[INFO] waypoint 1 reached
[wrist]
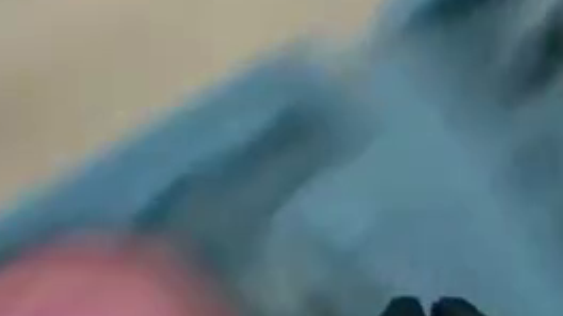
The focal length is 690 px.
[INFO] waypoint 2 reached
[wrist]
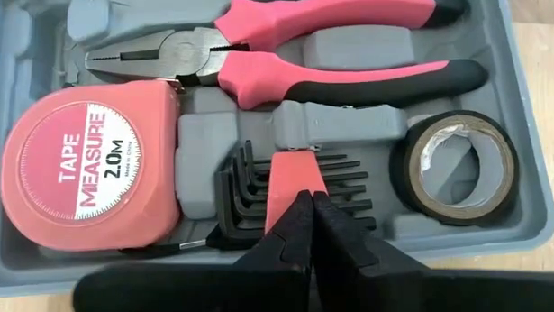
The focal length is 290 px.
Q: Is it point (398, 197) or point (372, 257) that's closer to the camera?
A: point (372, 257)
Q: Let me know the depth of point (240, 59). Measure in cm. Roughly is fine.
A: 12
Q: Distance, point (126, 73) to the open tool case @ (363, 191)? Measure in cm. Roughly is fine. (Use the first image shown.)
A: 6
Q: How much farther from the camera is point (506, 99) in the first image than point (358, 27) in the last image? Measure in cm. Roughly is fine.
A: 4
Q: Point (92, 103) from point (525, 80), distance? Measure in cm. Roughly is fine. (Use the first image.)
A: 11
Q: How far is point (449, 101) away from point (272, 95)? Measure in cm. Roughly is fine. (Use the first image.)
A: 4
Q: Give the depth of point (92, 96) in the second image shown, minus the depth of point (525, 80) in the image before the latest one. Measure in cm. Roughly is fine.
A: -6
